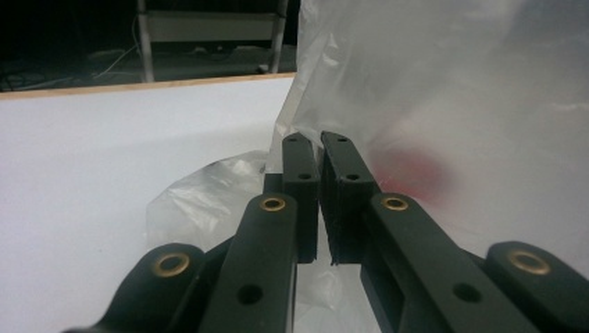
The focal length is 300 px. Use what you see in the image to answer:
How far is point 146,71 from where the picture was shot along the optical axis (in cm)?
157.3

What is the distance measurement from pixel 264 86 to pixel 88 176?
0.250 meters

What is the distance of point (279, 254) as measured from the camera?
0.060 metres

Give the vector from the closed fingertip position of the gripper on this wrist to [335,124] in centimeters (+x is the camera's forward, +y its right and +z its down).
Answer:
(3.1, 1.4, -1.5)

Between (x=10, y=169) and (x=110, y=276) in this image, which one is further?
(x=10, y=169)

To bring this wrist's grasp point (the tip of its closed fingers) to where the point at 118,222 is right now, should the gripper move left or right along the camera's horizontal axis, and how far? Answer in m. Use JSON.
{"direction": "left", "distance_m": 0.129}

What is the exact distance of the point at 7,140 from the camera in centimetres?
24.6

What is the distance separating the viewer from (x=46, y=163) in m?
0.238

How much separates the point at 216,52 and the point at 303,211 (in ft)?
7.160

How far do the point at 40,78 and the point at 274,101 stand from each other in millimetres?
1648

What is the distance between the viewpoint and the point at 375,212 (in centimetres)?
7.1

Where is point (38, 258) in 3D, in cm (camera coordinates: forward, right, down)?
(18.1, -15.6, 5.6)

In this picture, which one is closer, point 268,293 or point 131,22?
point 268,293

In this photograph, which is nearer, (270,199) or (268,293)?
(268,293)

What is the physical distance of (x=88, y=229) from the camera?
0.665 feet

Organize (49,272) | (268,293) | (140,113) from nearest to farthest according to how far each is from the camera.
(268,293), (49,272), (140,113)

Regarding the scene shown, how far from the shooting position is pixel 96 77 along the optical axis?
1.558 metres

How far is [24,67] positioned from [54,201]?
177.3cm

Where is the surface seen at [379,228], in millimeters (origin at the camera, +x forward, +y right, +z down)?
(67, 19, 14)

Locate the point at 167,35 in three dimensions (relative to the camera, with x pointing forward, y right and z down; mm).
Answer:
(1516, -643, -665)

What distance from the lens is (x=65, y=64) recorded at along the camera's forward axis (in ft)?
4.693

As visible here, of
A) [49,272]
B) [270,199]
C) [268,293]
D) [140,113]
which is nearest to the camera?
[268,293]

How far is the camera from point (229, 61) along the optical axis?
6.704 ft

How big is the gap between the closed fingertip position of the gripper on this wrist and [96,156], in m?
0.229

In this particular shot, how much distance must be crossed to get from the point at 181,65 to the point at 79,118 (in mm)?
1743

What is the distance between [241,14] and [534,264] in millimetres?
1827

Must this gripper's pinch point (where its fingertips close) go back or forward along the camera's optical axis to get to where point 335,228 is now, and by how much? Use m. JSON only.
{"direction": "back", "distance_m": 0.022}
